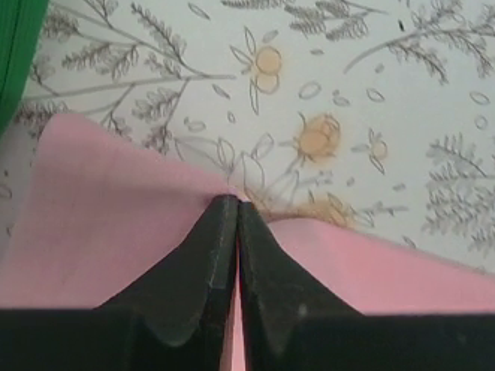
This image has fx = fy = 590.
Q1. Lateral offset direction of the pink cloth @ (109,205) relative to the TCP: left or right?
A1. left

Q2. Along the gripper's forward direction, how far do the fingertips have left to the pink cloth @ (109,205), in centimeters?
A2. ~3.4 cm

